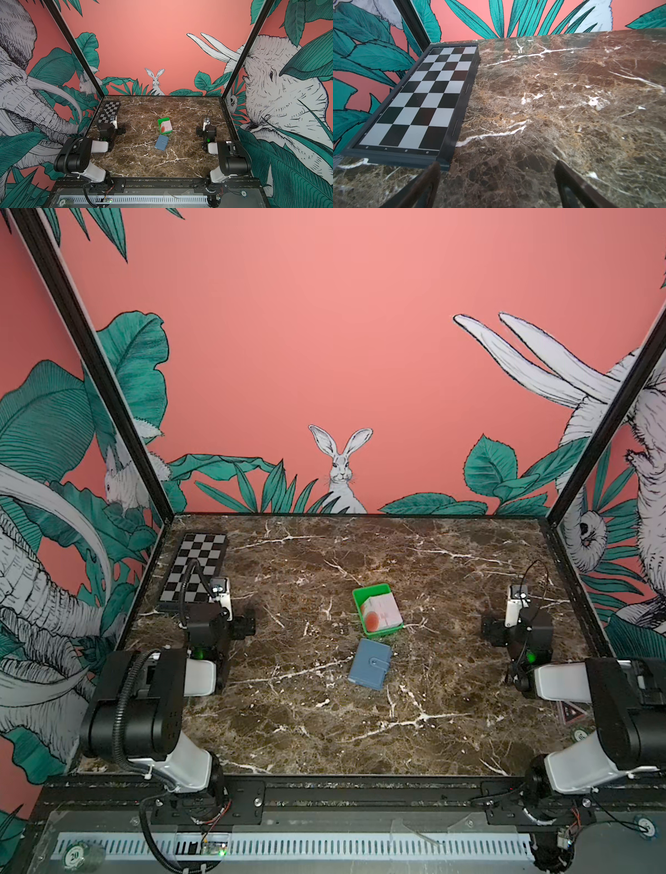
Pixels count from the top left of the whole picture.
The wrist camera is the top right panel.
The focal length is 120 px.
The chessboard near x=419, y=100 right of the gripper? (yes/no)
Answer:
No.
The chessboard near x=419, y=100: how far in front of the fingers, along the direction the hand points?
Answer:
About 0.102m, forward only.
